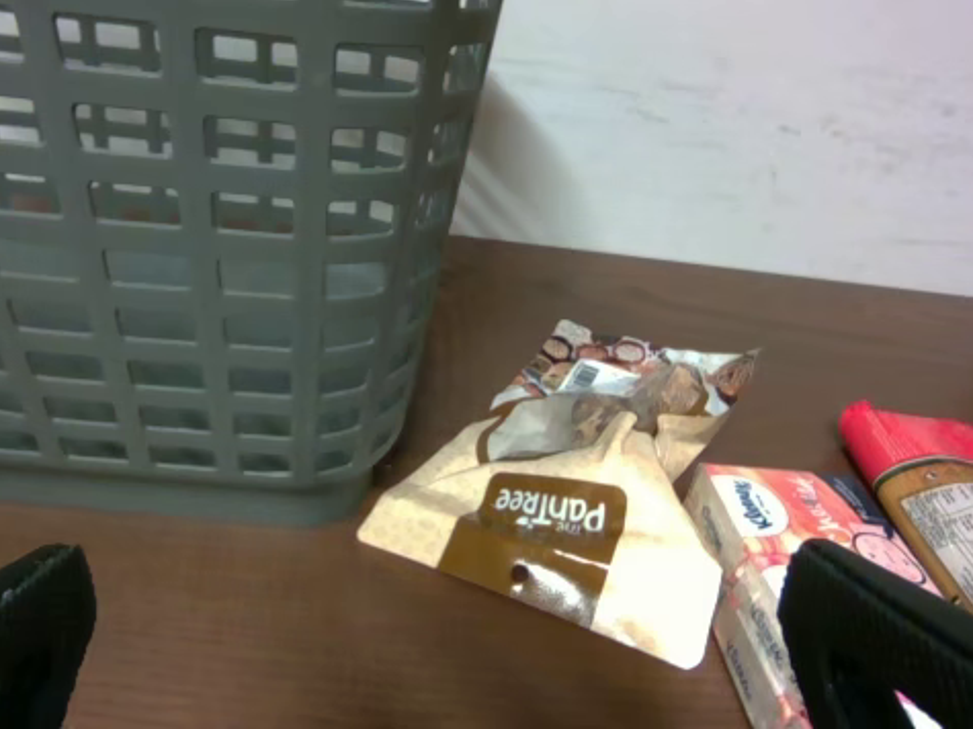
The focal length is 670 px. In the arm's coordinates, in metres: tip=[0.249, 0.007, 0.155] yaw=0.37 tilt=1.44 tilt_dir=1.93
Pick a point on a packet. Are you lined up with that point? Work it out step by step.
Packet: at (537, 512)
Where the gripper would land if lowered straight down: below the image
Error right in the image ≈ 0.057 m
Error up in the image ≈ 0.157 m
Image right, in the arm's axes = (cos(yaw), sin(yaw)) = (cos(0.37), sin(0.37)) = (0.932, 0.362)
Image up, in the arm's axes = (-sin(yaw), cos(yaw)) = (-0.362, 0.932)
Move = error right × image right + error up × image up = 0.057 × (0.932, 0.362) + 0.157 × (-0.362, 0.932) = (-0.004, 0.167) m
Target = tip + move = (0.249, 0.007) + (-0.004, 0.167) = (0.245, 0.174) m
Length of the move = √((-0.004)² + 0.167²) = 0.167 m
Lined up (within 0.02 m)? 0.167 ≥ 0.02, so no
